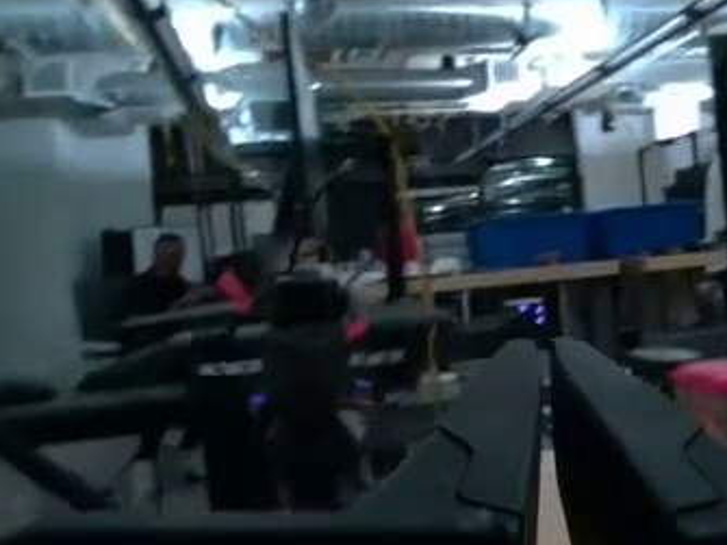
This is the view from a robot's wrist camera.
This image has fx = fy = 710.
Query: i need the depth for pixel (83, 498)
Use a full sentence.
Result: The depth of pixel (83, 498) is 0.75 m.
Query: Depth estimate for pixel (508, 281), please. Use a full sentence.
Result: Pixel (508, 281) sits 2.58 m from the camera.
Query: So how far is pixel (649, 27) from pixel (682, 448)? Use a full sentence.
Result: The distance of pixel (649, 27) from pixel (682, 448) is about 5.02 m.
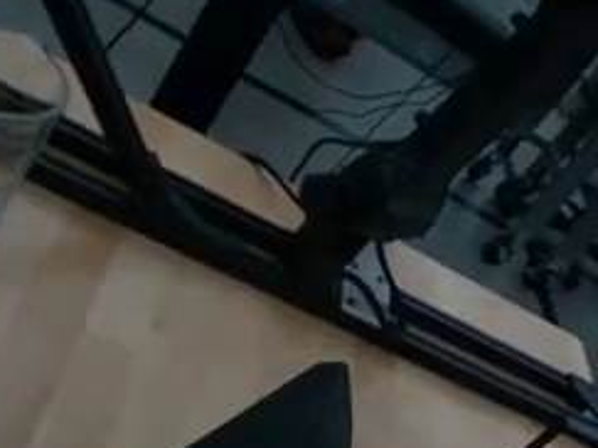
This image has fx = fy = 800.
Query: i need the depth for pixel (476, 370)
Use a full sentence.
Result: The depth of pixel (476, 370) is 0.77 m.
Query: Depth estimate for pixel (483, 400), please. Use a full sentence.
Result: Pixel (483, 400) sits 0.76 m from the camera.
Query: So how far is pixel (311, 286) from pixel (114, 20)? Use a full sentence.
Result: The distance of pixel (311, 286) from pixel (114, 20) is about 1.94 m.
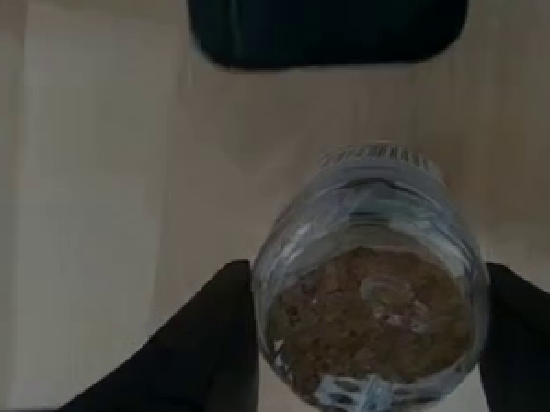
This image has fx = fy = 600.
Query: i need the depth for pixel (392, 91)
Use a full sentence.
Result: The depth of pixel (392, 91) is 0.14 m.
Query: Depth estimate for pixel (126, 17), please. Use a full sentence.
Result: Pixel (126, 17) sits 0.15 m from the camera.
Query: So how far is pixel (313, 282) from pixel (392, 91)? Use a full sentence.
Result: The distance of pixel (313, 282) from pixel (392, 91) is about 0.07 m.
